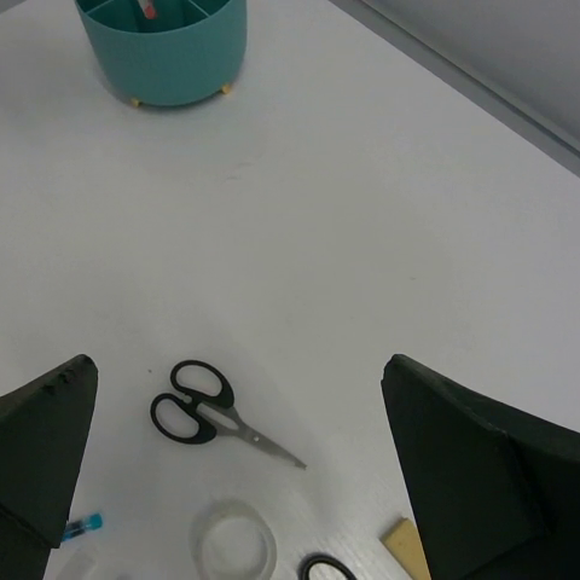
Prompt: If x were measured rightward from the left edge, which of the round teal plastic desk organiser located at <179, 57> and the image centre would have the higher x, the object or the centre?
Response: the centre

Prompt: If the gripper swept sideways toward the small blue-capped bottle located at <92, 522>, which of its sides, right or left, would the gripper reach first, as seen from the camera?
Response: right

